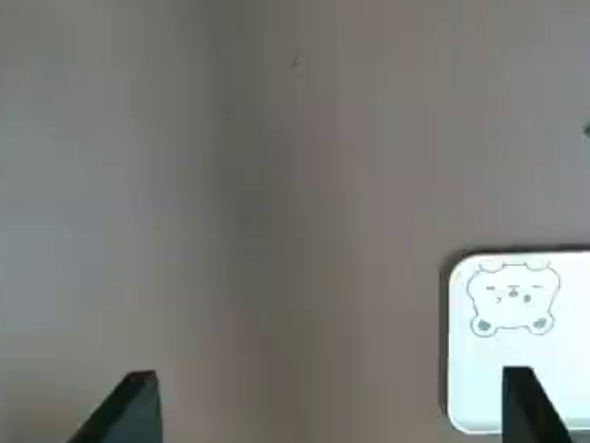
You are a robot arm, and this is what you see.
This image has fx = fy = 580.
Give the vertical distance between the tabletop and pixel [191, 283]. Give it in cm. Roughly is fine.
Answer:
approximately 0 cm
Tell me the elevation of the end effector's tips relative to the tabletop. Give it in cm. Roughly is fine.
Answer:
approximately 44 cm
